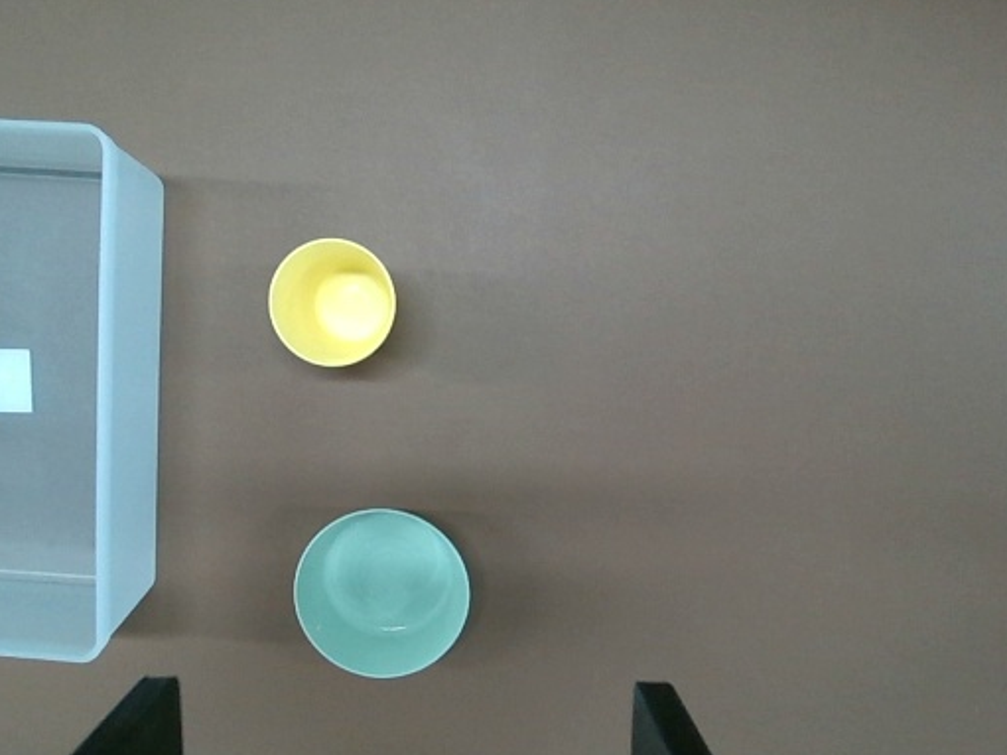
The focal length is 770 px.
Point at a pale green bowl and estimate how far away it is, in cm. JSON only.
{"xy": [381, 578], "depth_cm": 56.9}
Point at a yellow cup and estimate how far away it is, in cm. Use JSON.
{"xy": [332, 296], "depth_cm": 54.1}
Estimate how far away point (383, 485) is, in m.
0.56
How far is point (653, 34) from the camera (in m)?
0.52
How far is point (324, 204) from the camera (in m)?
0.54
